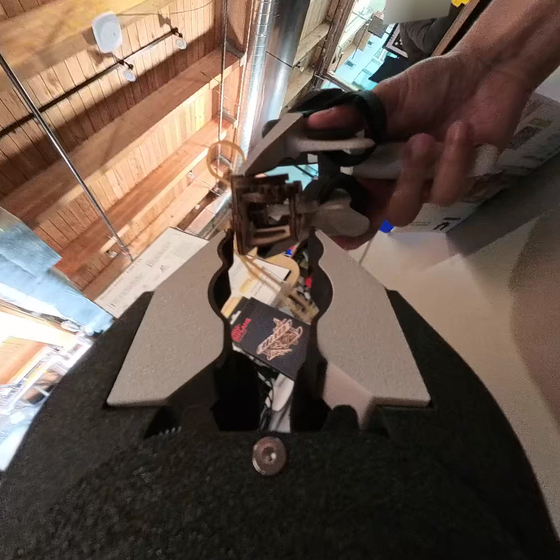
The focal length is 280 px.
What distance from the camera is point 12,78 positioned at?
1.641 m

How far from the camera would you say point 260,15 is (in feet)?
10.778

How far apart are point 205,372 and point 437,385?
55mm

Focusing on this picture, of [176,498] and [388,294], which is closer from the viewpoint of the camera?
[176,498]

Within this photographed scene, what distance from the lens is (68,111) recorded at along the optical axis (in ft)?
8.795

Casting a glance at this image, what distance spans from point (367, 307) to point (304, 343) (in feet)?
1.323

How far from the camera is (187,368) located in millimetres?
70

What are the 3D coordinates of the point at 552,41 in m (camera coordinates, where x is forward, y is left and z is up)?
(0.168, -0.171, 0.150)

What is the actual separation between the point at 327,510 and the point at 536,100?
304 millimetres

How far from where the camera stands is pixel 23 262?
226.9 cm

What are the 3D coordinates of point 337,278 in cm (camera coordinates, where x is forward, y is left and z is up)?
(10.1, -2.1, 0.1)

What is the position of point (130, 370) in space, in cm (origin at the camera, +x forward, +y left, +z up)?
(6.9, 3.7, -2.2)

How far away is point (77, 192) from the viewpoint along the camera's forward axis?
2956 mm

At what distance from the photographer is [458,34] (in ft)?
4.309

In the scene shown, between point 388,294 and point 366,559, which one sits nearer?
point 366,559

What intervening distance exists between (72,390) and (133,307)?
28 mm

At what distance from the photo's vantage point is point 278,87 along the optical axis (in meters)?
4.579

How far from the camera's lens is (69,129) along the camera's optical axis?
2.830 metres

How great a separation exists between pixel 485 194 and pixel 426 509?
13.65 inches
